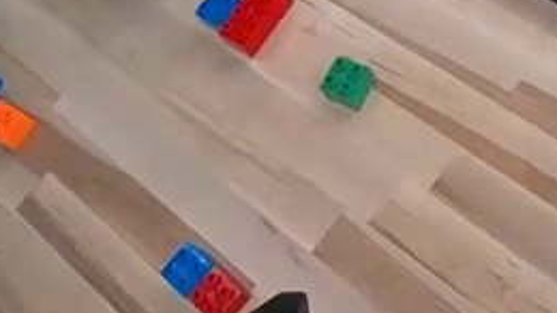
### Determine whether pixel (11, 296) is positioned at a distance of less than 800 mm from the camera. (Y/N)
Y

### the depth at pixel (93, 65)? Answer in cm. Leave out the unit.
69.2

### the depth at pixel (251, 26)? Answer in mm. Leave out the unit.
615

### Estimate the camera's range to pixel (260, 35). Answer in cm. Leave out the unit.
61.8

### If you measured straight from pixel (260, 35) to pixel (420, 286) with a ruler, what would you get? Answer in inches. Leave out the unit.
10.2

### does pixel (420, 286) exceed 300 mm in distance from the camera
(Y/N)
Y

